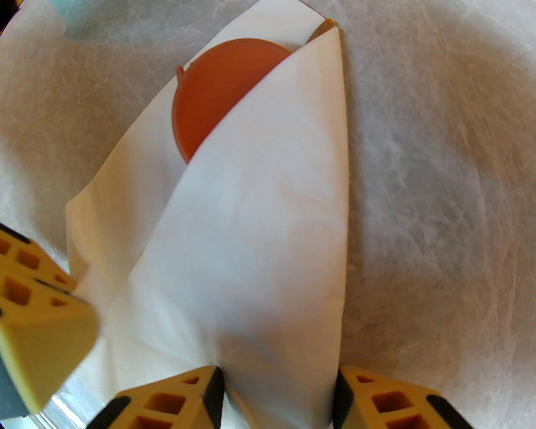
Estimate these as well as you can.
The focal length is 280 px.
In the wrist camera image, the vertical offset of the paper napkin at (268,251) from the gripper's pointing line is 4.7 centimetres up.
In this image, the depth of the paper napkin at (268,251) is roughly 7.1 centimetres.
